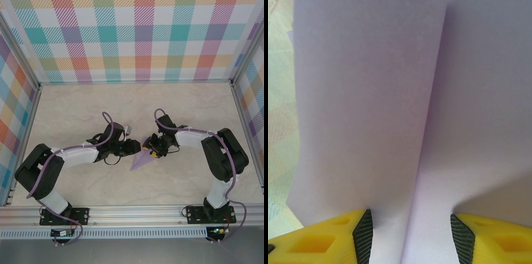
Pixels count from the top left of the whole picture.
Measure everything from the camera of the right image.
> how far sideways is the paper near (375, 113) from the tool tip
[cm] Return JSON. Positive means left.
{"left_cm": 1.4}
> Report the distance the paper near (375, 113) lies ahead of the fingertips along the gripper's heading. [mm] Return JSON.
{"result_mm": 6}
